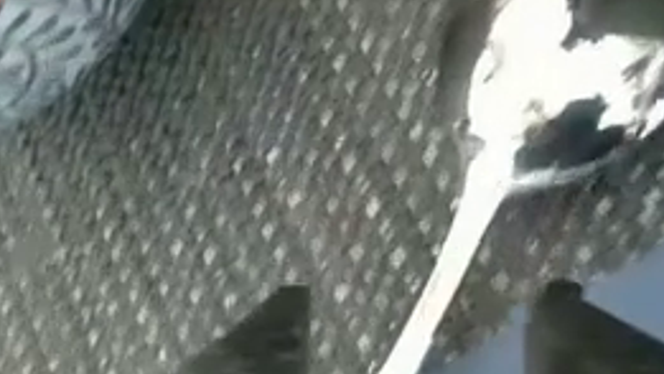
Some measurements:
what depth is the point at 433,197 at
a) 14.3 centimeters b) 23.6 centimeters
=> a)
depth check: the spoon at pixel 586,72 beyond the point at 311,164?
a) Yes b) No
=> b)
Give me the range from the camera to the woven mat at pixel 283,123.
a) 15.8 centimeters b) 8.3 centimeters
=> a)
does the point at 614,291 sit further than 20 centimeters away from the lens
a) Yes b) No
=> b)
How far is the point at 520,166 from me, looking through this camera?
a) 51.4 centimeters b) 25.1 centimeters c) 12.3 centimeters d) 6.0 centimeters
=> c)
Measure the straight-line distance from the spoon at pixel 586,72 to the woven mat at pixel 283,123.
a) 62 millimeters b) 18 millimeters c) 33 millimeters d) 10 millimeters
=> a)
